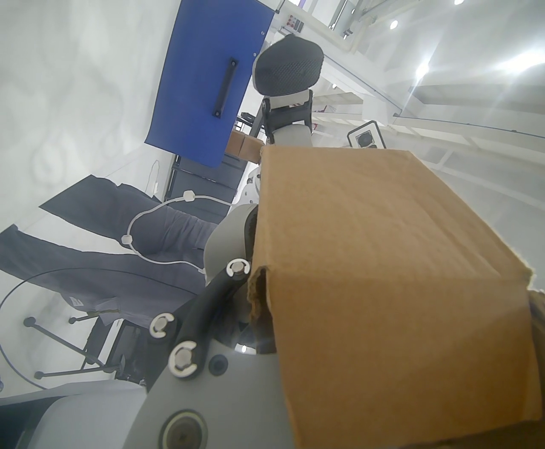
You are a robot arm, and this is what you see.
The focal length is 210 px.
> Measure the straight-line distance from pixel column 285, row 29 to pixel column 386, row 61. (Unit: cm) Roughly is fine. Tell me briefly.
Pixel column 386, row 61 lies at a distance from pixel column 285, row 29 of about 264 cm.
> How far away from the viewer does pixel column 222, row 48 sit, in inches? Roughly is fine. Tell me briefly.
The depth of pixel column 222, row 48 is 17 in.
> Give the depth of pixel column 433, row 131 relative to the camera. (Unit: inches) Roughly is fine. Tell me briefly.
In camera coordinates, pixel column 433, row 131 has a depth of 171 in.
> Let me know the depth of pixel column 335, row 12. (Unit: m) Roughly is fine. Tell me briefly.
From where the picture was taken, pixel column 335, row 12 is about 4.62 m away.
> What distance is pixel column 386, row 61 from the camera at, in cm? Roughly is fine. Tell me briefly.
The distance from the camera to pixel column 386, row 61 is 482 cm.
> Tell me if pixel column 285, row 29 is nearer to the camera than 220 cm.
Nope.
